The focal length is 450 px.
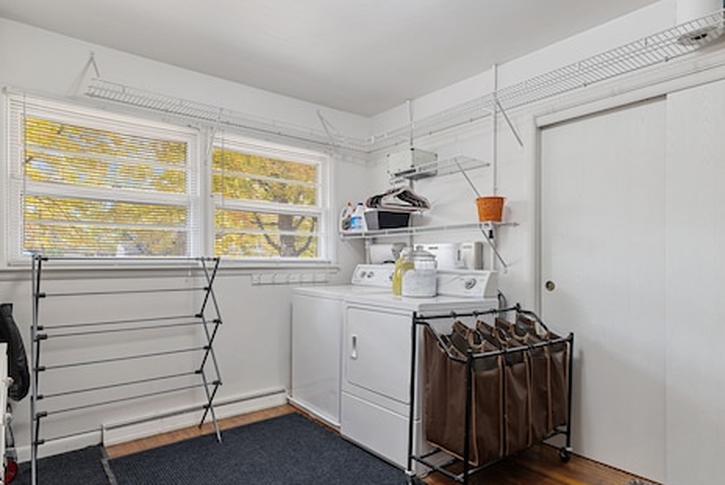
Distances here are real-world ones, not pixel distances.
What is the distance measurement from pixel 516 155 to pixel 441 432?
1.68 m

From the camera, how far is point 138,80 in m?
2.87

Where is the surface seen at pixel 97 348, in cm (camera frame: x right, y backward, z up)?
(-155, -270, -63)

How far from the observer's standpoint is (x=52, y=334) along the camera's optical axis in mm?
2569

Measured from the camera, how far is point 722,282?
186cm

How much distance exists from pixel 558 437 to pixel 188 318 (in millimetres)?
2409

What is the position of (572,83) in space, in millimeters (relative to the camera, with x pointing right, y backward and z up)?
(1172, -2441, 879)

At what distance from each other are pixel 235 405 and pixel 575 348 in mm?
2264

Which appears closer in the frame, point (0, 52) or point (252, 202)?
point (0, 52)

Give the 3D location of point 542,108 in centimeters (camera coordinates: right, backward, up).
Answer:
(106, -258, 78)

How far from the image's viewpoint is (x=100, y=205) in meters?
2.81

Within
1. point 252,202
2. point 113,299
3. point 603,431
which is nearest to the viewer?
point 603,431

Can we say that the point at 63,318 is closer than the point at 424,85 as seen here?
Yes

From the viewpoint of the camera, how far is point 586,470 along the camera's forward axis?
224 cm

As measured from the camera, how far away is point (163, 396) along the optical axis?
2911 millimetres

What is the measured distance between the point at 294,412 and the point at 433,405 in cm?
143

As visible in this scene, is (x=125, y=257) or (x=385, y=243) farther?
(x=385, y=243)

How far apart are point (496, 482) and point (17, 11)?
3404 millimetres

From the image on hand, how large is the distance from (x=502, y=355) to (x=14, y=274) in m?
2.56

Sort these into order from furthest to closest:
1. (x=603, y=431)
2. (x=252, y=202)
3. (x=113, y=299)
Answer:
(x=252, y=202)
(x=113, y=299)
(x=603, y=431)

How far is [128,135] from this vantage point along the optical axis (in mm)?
2919

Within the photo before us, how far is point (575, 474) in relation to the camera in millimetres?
2197

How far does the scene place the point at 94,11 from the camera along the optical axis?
240cm
